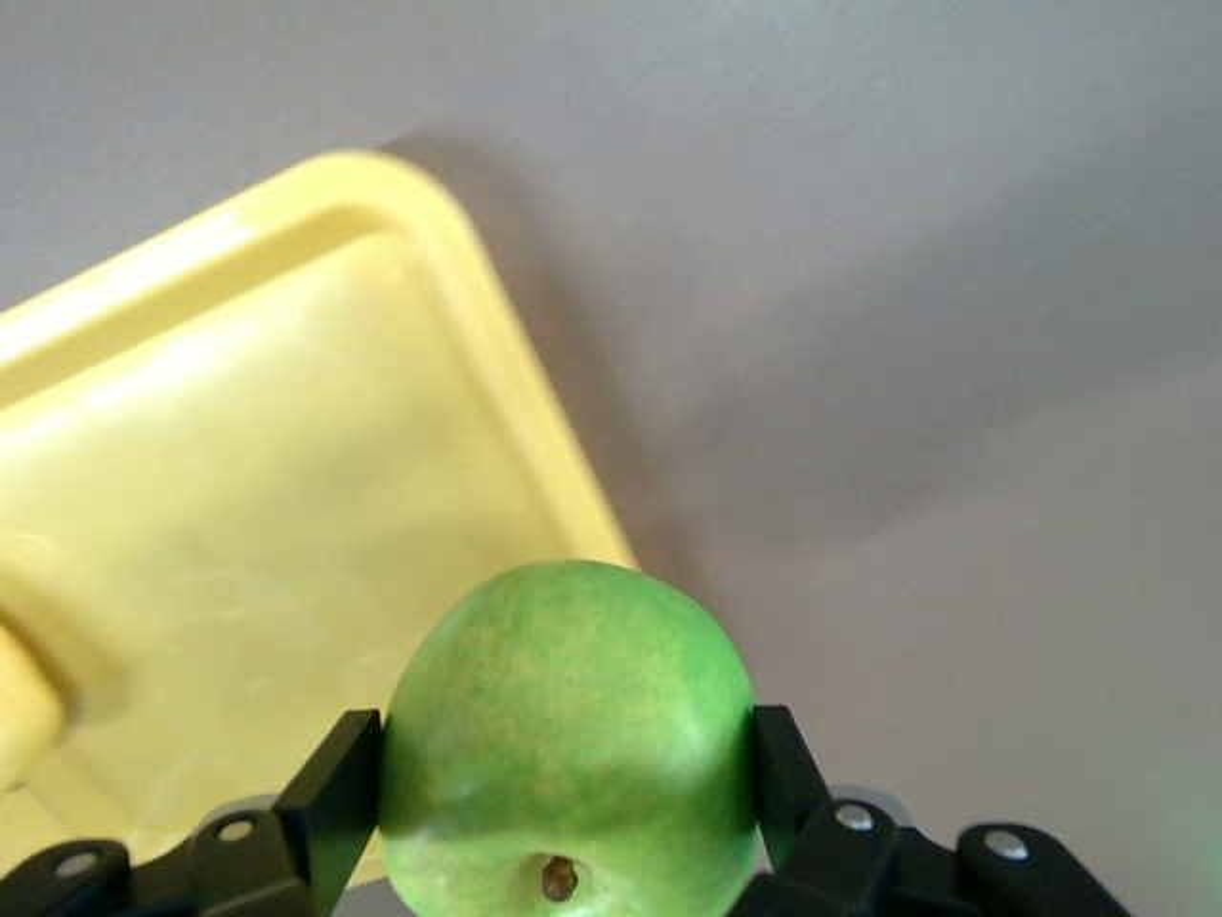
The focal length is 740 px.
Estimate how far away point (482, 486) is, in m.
0.277
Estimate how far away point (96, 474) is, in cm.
27.4
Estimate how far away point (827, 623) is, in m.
0.309
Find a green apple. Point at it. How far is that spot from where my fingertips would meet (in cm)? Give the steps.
Where the fingertips would meet: at (566, 730), depth: about 16.4 cm
Green apple: at (566, 753), depth: about 13.0 cm
Ahead = object depth - fingertip depth = 13.0 - 16.4 = -3.4 cm
Right of the fingertips: about 0.2 cm
Down from the fingertips: about -0.8 cm
Straight-line distance = sqrt(ahead^2 + right^2 + down^2) = sqrt((-3.4)^2 + 0.2^2 + (-0.8)^2) = 3.5 cm
